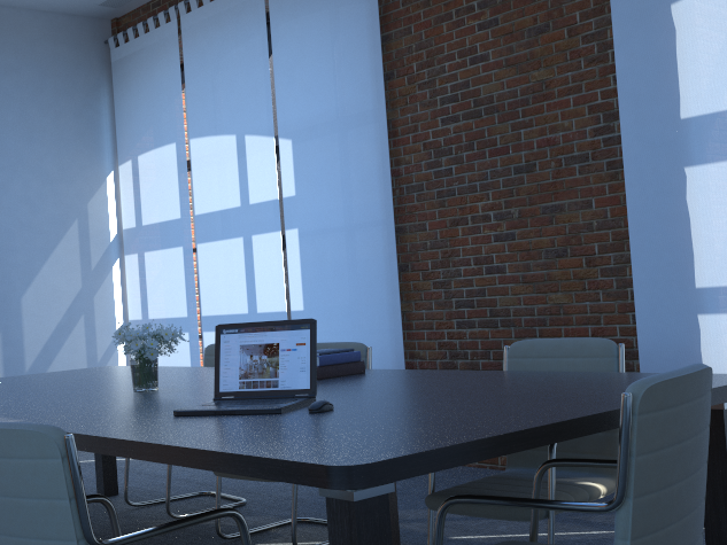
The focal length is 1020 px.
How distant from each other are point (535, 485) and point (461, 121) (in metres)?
3.81

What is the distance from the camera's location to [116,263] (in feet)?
31.9

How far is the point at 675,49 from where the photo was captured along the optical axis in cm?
526

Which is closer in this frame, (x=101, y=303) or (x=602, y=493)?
(x=602, y=493)

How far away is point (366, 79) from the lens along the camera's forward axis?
7023 mm

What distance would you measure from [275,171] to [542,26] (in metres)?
2.63

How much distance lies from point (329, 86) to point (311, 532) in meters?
3.49

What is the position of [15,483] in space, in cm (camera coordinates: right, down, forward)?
(-80, 49, 233)

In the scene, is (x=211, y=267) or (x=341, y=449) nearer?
(x=341, y=449)

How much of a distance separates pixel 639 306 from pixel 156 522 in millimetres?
2855

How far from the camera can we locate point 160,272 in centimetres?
920

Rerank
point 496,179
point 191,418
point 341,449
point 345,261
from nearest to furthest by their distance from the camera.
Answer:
point 341,449 → point 191,418 → point 496,179 → point 345,261

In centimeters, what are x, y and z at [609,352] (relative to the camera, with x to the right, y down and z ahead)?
(95, 31, 395)

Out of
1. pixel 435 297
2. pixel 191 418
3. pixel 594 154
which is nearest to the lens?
pixel 191 418

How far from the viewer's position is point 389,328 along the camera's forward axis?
22.8 feet

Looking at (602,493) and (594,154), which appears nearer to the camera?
(602,493)

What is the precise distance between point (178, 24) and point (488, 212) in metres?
4.03

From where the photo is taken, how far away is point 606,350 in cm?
395

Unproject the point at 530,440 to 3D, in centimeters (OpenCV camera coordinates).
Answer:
(40, 40, 246)

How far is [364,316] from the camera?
7.14 metres

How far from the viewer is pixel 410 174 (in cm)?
685

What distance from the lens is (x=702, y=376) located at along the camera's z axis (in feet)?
8.42

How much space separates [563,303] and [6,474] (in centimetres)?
413
